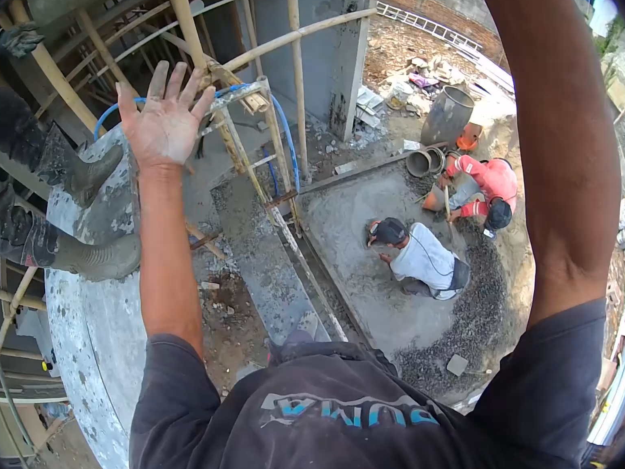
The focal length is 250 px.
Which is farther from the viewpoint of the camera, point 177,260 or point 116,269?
point 116,269

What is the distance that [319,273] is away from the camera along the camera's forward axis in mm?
2298

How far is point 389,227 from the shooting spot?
1.47m

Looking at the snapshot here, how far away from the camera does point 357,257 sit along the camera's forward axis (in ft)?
7.33

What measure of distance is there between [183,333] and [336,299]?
2.06 metres

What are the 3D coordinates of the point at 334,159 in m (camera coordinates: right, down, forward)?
(0.258, -0.885, 2.853)

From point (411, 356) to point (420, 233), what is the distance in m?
1.15

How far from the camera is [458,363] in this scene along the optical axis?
68.94 inches

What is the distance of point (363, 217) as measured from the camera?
237.5 centimetres

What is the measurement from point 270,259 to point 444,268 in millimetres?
1132

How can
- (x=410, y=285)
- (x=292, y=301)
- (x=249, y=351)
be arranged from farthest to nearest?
(x=249, y=351) > (x=410, y=285) > (x=292, y=301)

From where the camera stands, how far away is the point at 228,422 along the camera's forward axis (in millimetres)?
177

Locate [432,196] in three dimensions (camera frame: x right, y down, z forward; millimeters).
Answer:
(1128, -351, 2136)

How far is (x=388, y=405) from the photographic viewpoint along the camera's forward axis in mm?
213

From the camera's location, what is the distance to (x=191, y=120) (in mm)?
287

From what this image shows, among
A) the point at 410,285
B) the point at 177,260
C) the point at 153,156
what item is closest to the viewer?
the point at 153,156

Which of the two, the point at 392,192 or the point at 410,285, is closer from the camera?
the point at 410,285

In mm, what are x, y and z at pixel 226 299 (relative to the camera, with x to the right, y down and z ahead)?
(-844, 645, 2303)

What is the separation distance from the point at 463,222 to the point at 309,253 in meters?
1.58

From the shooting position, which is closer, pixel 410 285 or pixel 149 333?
pixel 149 333

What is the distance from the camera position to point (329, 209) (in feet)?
7.83

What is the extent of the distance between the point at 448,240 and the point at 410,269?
3.044ft

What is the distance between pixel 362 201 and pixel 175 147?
231.5 cm
